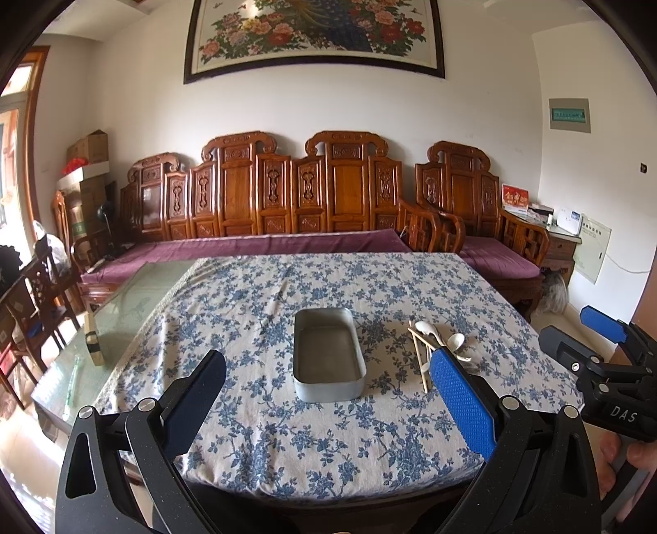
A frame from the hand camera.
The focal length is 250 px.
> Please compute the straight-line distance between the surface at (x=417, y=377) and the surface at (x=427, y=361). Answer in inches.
2.0
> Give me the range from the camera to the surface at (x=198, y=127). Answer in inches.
52.7
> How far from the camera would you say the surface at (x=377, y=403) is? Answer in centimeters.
39.2
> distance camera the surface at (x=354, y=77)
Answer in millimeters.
1241
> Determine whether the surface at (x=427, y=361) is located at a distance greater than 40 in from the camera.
No
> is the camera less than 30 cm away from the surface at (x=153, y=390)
No
